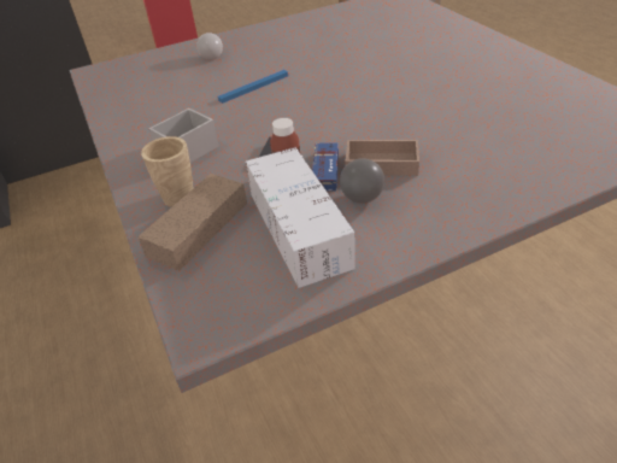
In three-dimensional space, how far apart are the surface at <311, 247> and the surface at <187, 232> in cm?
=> around 18.0 cm
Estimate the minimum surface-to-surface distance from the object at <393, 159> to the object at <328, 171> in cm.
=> around 1.3 cm
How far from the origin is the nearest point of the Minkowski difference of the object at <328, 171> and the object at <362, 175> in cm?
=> around 1.3 cm
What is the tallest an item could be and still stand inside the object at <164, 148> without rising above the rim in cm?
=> around 8.5 cm
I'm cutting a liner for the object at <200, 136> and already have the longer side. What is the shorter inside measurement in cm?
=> around 6.0 cm
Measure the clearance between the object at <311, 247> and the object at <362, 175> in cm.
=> around 3.9 cm
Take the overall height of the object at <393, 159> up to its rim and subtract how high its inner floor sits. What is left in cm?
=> around 2.3 cm
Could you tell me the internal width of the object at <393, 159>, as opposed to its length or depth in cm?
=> around 5.3 cm
